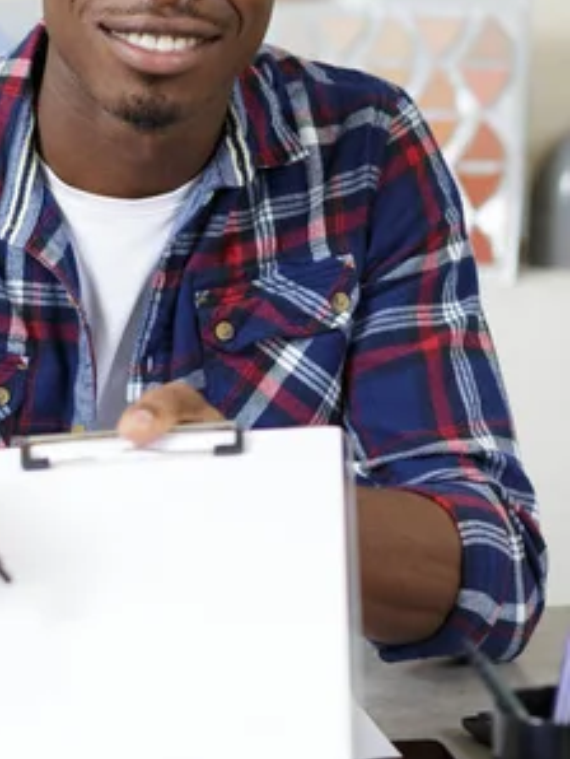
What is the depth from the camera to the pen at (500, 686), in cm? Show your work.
Opposite edges: (473, 648), (522, 722)
Real span across the line of sight: about 3.9 cm
Span in pixels = sqrt((522 - 473)^2 + (722 - 648)^2) = 89 px
Focal length: about 3020 px
Depth = focal length * real span / span in pixels = 3020 * 3.9 / 89 = 132.3 cm
